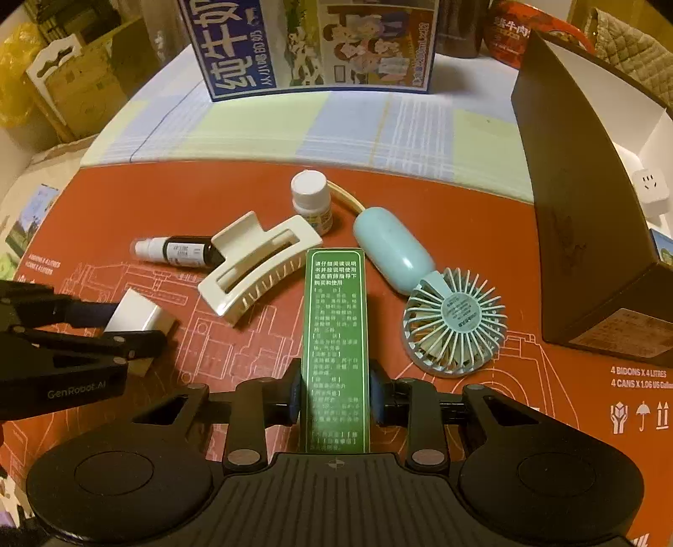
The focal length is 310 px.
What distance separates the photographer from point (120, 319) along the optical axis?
0.182 metres

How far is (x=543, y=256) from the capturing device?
0.698ft

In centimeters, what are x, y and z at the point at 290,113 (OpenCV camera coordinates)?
(-5.0, -19.8, 30.8)

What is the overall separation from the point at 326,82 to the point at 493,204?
0.779ft

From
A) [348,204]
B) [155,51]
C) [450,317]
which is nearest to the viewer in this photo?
[450,317]

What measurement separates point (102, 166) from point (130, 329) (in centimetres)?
29.1

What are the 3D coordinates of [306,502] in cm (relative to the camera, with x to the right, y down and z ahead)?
(-0.5, 3.7, 4.6)

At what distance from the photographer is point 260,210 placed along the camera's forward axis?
251 mm

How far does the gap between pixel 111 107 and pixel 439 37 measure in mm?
1083

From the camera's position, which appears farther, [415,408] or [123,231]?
[123,231]

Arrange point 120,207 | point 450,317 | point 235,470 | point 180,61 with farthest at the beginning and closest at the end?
point 180,61 > point 120,207 > point 450,317 > point 235,470

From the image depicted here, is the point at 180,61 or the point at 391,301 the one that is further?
the point at 180,61

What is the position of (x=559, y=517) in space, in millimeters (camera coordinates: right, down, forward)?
(39, 39, 33)

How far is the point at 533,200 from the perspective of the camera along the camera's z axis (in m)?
0.244

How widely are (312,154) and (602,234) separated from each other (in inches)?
9.71

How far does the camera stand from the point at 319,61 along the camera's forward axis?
28.5 centimetres

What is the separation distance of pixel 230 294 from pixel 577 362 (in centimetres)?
25.0

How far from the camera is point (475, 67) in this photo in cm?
35.9

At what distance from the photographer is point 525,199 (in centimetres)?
24.4

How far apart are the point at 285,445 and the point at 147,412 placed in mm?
120

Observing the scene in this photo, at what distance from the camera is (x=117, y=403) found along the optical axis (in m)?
0.183

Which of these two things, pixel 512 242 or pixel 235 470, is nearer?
pixel 235 470

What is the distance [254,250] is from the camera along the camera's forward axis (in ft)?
0.664
